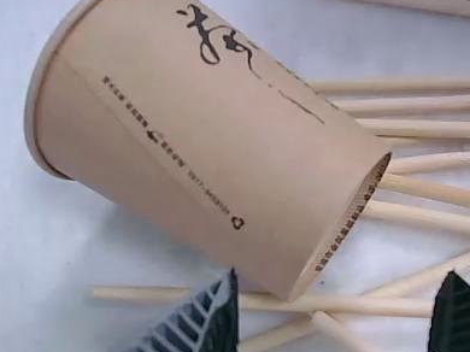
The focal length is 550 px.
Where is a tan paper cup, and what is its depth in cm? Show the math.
Pixel: (156, 106)
Endpoints: (144, 216), (257, 47)
Apparent size = √((257 − 144)² + (216 − 47)²) = 203 px
Physical size ≈ 4.9 cm
Distance = focal length × physical size ÷ apparent size = 550 × 4.9 ÷ 203 = 13.3 cm
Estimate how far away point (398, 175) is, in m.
0.170
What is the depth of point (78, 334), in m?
0.178
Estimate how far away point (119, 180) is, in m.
0.131
